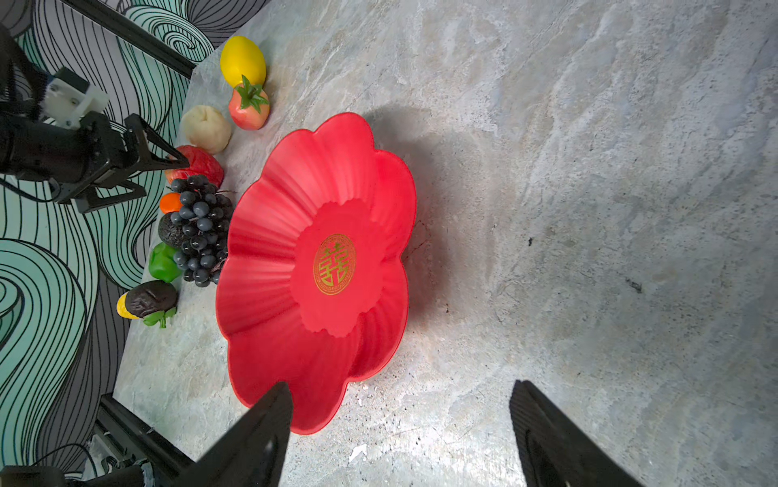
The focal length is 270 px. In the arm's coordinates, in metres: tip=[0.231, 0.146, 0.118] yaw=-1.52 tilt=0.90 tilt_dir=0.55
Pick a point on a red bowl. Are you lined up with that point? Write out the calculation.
Red bowl: pixel (312, 293)
Going straight down, the gripper lands at: (483, 364)
Offset right in the image ~ -0.173 m
Offset up in the image ~ 0.054 m
Image right, in the arm's axes = (cos(yaw), sin(yaw)) = (cos(-1.52), sin(-1.52)) = (0.051, -0.999)
Image up, in the arm's axes = (-sin(yaw), cos(yaw)) = (0.999, 0.051)
Move = offset right * image right + offset up * image up = -0.173 * (0.051, -0.999) + 0.054 * (0.999, 0.051) = (0.045, 0.176) m
New position = tip + move = (0.231, 0.146) + (0.045, 0.176) = (0.276, 0.322) m
Distance to move = sqrt(0.045**2 + 0.176**2) = 0.182 m
Lined up (within 0.02 m)? 0.182 >= 0.02, so no
